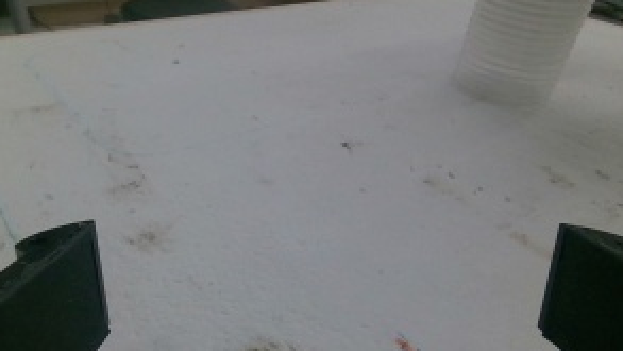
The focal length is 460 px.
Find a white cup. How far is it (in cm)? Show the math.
Pixel: (530, 15)
Opposite edges: (473, 17), (571, 48)
Span in pixels = √((571 − 473)² + (48 − 17)²) = 103 px
True span ≈ 6.7 cm
Depth = focal length × true span ÷ span in pixels = 460 × 6.7 ÷ 103 = 29.9 cm
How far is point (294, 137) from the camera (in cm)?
26.3
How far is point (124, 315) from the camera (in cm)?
15.5
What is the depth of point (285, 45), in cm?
38.5
